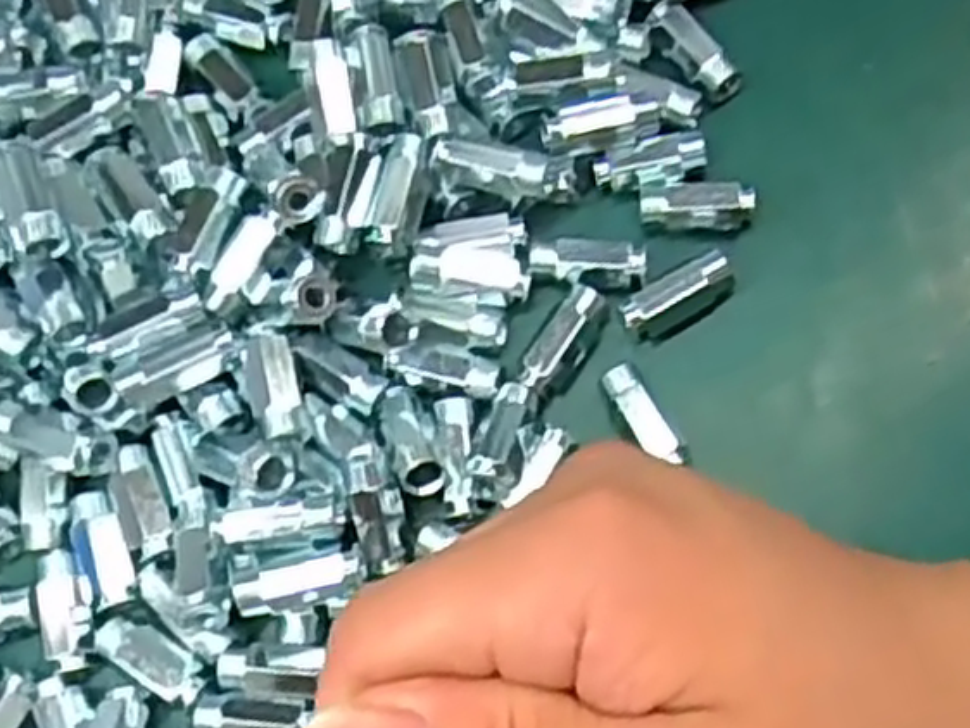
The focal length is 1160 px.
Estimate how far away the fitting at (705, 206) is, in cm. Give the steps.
Edge pixels: (638, 206), (756, 206)
Actual size ≈ 2.8 cm
Apparent size = 756 - 638 = 118 px
Depth = focal length · actual size / apparent size = 1160 · 2.8 / 118 = 27.5 cm
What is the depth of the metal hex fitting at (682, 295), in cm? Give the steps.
Edge pixels: (625, 328), (731, 268)
Actual size ≈ 2.9 cm
Apparent size = √((731 - 625)² + (328 - 268)²) = 122 px
Depth = focal length · actual size / apparent size = 1160 · 2.9 / 122 = 27.6 cm
